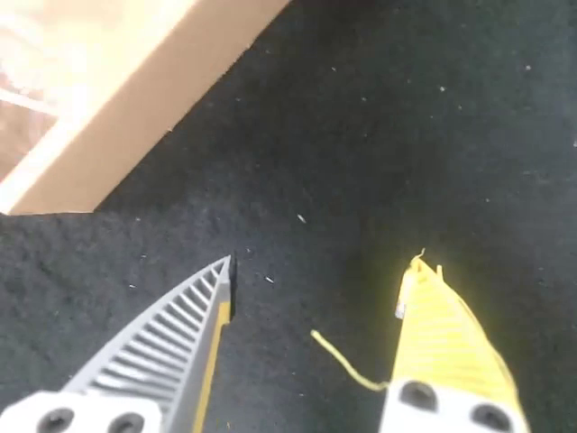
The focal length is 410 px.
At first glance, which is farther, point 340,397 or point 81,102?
point 340,397

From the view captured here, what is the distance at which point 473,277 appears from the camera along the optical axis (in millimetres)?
169

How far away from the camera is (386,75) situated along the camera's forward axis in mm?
177

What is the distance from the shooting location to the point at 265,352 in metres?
0.177

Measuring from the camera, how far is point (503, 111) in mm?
171

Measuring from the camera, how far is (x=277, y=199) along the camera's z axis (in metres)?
0.180

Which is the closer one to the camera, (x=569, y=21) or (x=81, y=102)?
(x=81, y=102)

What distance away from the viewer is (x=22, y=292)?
0.190 m

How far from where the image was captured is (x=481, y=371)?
8.6 cm

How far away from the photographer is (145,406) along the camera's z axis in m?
0.073

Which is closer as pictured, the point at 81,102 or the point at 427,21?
the point at 81,102

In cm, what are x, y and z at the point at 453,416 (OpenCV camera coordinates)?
(3.1, 3.5, 7.2)

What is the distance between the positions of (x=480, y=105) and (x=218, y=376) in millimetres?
160

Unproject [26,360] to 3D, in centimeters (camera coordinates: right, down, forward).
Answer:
(-11.5, 6.8, 18.8)

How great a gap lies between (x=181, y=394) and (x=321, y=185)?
4.52 inches

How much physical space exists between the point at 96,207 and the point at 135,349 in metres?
0.116

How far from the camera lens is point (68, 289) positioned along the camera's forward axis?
0.188 meters

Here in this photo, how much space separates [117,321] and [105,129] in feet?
0.288

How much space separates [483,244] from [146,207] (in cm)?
14.6

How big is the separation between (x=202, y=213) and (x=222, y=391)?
78 millimetres

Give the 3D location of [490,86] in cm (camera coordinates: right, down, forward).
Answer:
(8.9, -5.3, 17.2)
